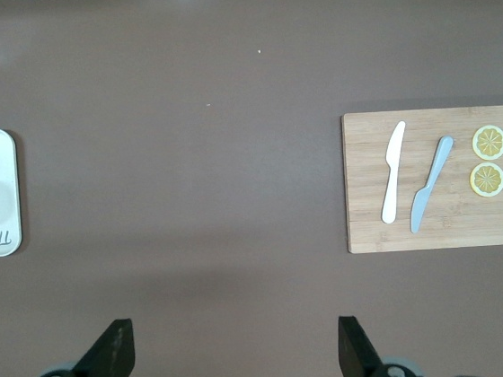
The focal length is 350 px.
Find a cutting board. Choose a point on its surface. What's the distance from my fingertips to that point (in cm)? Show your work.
Where the fingertips would meet: at (236, 323), depth ≈ 16.4 cm
Cutting board: at (459, 218), depth ≈ 58.6 cm
Ahead = object depth - fingertip depth = 58.6 - 16.4 = 42.2 cm
Right of the fingertips ≈ 35.1 cm
Down from the fingertips ≈ -2.3 cm
Total distance = sqrt(ahead^2 + right^2 + down^2) = sqrt(42.2^2 + 35.1^2 + (-2.3)^2) = 54.9 cm
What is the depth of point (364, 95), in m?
0.59
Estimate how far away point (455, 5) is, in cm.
59.2
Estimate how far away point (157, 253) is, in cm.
59.8
